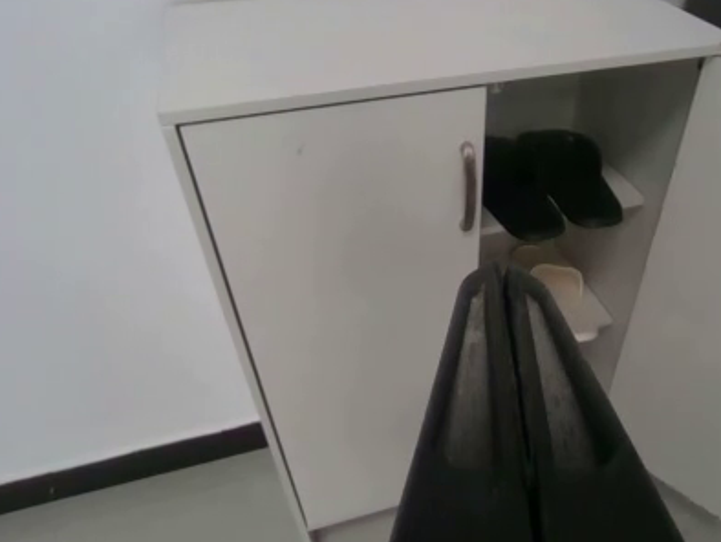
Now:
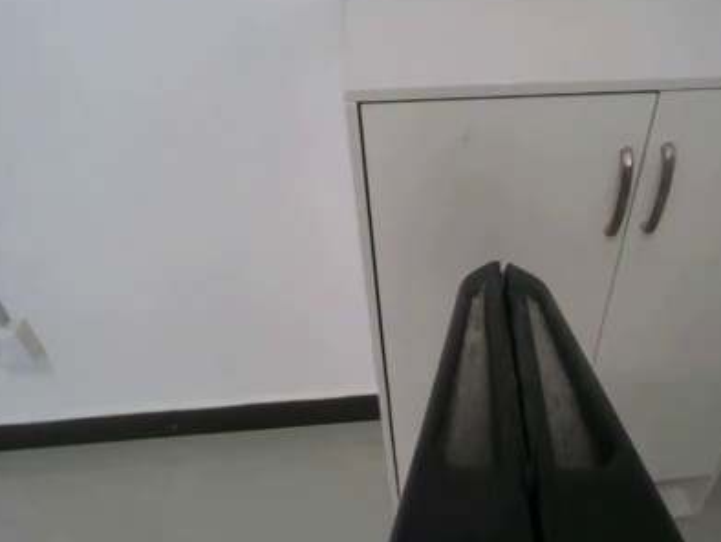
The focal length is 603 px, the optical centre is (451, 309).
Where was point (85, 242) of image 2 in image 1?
out of view
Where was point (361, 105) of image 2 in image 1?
[180, 127]
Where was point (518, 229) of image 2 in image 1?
[373, 235]
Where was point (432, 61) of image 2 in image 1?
[255, 74]
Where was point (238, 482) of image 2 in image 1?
[135, 536]
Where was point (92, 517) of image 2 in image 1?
out of view
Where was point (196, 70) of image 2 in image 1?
[8, 103]
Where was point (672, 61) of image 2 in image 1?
[497, 54]
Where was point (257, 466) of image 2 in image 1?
[153, 515]
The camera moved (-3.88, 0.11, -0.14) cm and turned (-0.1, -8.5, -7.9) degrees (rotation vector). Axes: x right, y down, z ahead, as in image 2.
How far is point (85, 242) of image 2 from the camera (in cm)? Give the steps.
In image 1: out of view, so can't triangulate
Depth: about 78.0 cm
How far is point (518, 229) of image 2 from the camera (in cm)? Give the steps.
In image 1: (373, 235)
Lens distortion: small
Corrected for the turn = (373, 235) rotated by (0.1, 8.5, 7.9) degrees = (473, 231)
Disparity in x = 473 - 518 = -45 px
Pixels from centre = 473 - 451 = 22 px
Depth = (focal length * move right - pixels from centre * move ahead) / disparity = (603 * (-3.88) - 22 * (-0.14)) / (-45) = (-2339.64 - (-3.08)) / (-45) = -2336.56 / (-45) = 51.9 cm
